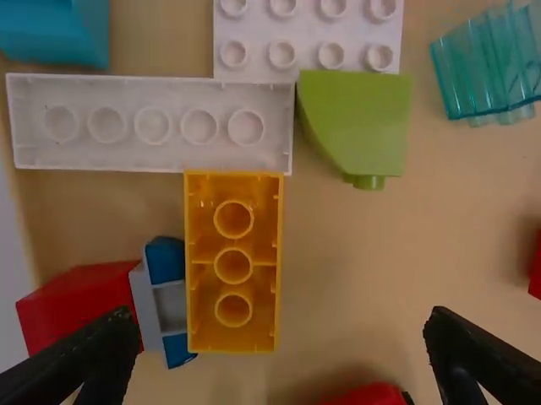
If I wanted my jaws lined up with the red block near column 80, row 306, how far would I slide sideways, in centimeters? Left by 6.8 cm.
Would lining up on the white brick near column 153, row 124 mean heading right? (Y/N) N.
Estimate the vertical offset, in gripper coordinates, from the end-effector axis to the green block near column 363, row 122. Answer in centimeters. Up by 5.2 cm.
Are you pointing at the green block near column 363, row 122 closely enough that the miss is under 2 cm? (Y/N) N.
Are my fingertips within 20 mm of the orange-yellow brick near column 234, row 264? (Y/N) N.
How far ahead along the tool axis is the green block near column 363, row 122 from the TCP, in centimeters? Around 2.6 cm.
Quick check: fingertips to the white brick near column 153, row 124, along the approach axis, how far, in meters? Around 0.047 m.
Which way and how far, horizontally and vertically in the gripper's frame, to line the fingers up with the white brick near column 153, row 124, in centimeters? Left by 4.4 cm; up by 4.7 cm.
